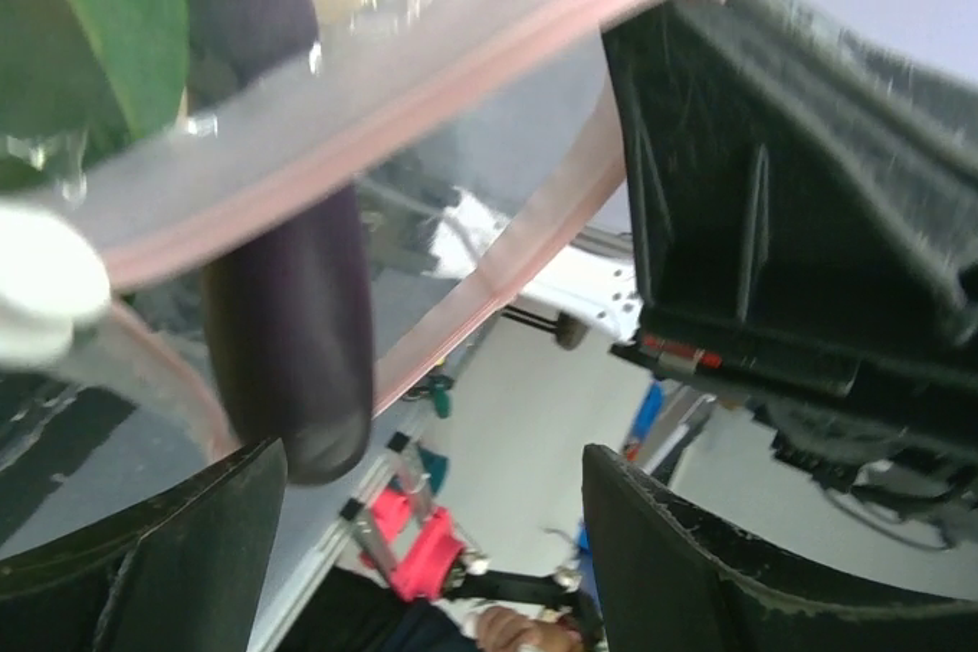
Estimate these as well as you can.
How far away from the viewer does the purple eggplant at (284, 331) sit (millimeters)?
149 millimetres.
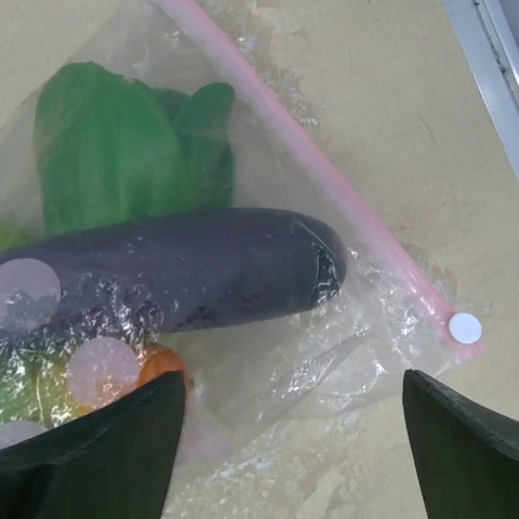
How far away from the viewer does the pink zipper at (320, 178) sit (millimeters)?
290 millimetres.
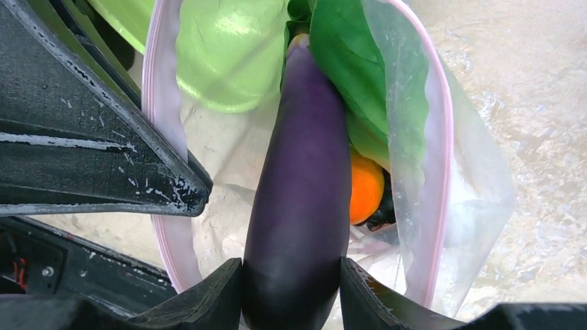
How far away from the viewer does the pink zipper at (447, 150) sit (millimeters)?
128 millimetres.
